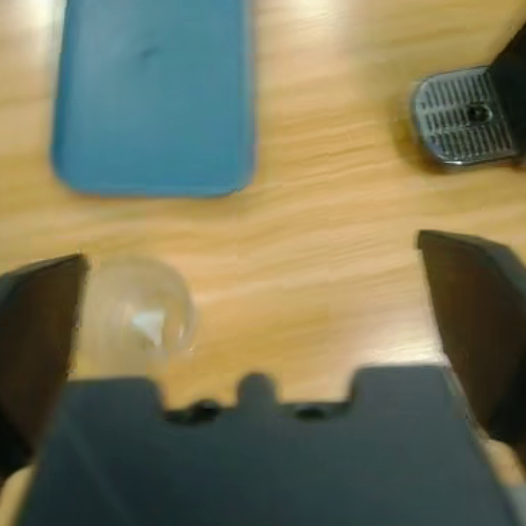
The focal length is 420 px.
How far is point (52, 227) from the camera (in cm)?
34.9
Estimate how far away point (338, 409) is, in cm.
5.4
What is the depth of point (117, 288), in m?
0.34
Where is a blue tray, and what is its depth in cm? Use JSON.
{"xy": [153, 119], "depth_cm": 36.9}
